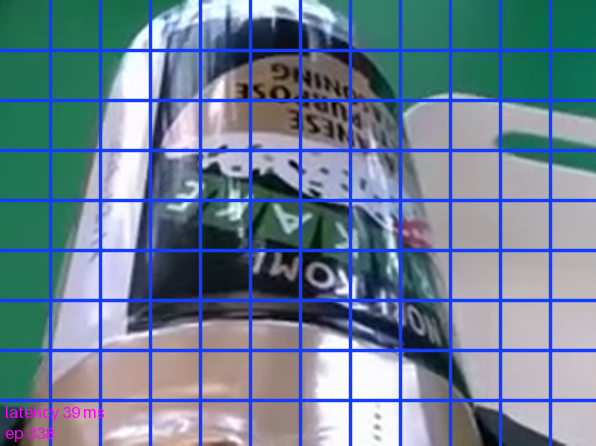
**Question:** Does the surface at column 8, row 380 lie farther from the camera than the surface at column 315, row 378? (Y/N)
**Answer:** Y.

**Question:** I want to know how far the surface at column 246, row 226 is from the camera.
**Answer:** Estimated at 9.2 cm.

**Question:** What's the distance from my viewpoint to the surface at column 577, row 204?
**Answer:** The surface at column 577, row 204 sits about 37.2 cm away.

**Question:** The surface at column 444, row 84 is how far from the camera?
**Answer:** Maybe 45.1 cm.

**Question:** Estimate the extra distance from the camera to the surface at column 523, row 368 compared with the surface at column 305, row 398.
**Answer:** Approximately 29.6 cm.

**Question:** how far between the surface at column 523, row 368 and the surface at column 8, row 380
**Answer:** About 24.3 cm.

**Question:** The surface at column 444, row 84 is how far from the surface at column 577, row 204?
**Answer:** 11.2 cm or so.

